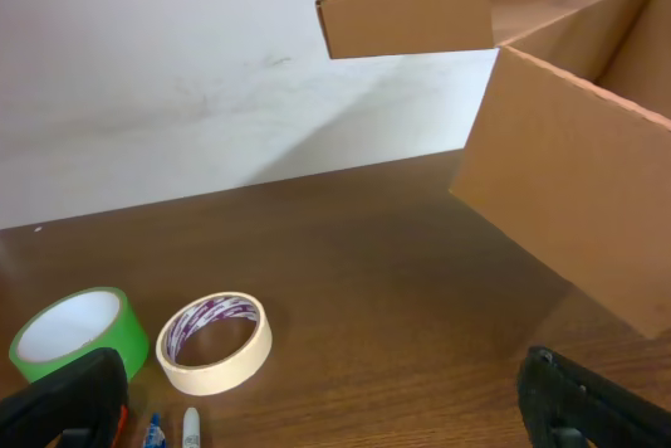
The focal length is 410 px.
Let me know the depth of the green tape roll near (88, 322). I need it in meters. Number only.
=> 0.361
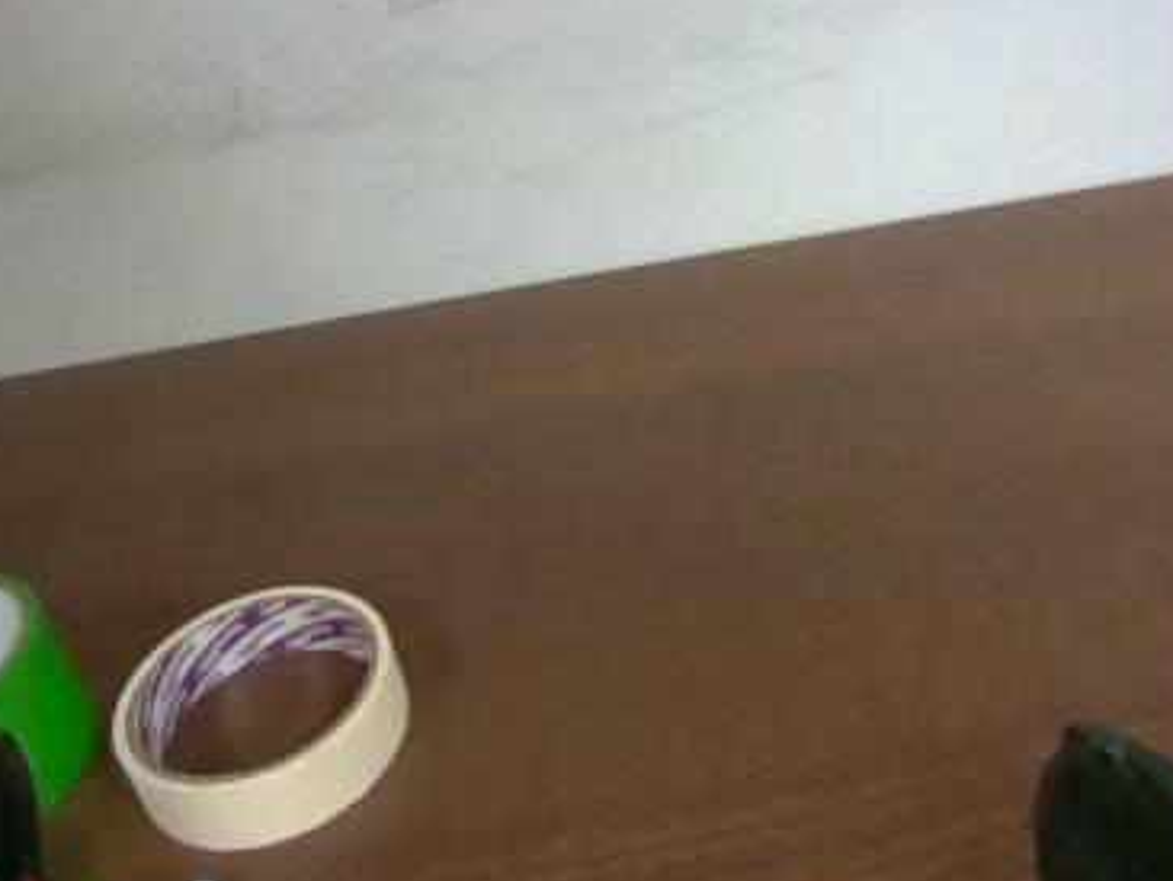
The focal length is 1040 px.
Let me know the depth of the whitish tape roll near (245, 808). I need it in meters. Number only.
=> 0.298
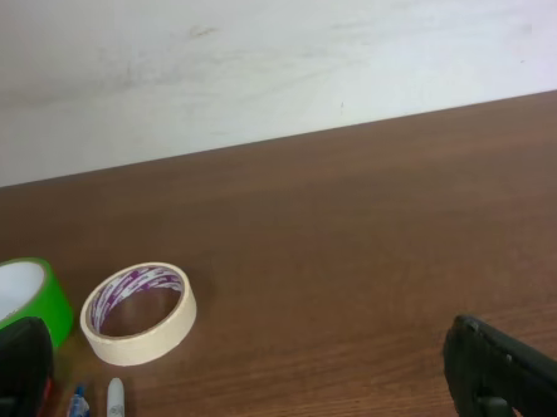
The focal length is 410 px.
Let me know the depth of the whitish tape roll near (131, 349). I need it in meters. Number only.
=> 0.297
